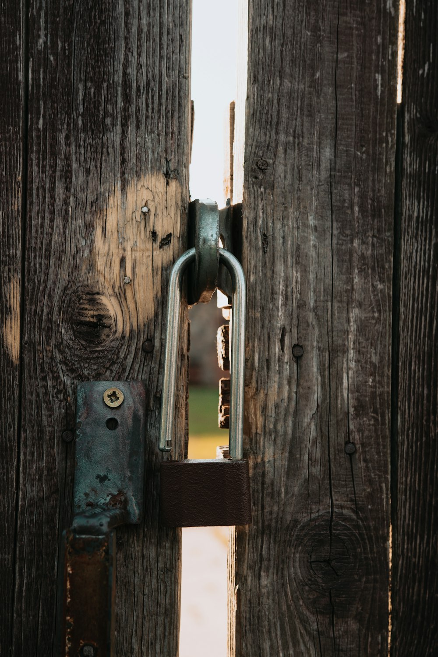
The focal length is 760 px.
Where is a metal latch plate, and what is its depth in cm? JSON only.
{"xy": [110, 448], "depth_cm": 39.9}
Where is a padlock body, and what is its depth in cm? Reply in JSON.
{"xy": [205, 492], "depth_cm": 37.7}
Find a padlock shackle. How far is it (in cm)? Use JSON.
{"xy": [235, 351], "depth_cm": 38.0}
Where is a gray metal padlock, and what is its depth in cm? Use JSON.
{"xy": [213, 475], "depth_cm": 37.6}
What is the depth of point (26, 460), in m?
0.405
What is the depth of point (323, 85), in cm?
42.4
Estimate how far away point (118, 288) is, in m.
0.411
